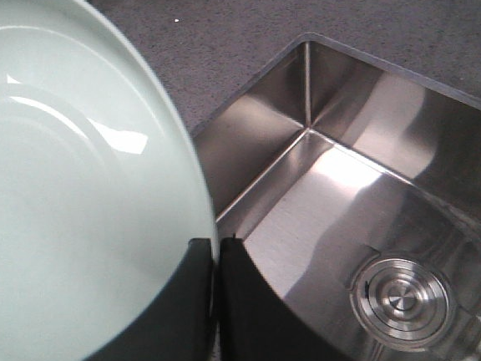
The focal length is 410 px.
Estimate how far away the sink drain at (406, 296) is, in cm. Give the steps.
True span: about 11.6 cm
Opposite edges: (370, 334), (431, 272)
Span in the image = sqrt((431 - 370)^2 + (334 - 272)^2) = 87 px
Depth = focal length * true span / span in the image = 410 * 11.6 / 87 = 54.7 cm
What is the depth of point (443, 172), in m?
0.567
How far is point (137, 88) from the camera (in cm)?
15.6
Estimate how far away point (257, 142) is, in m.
0.641
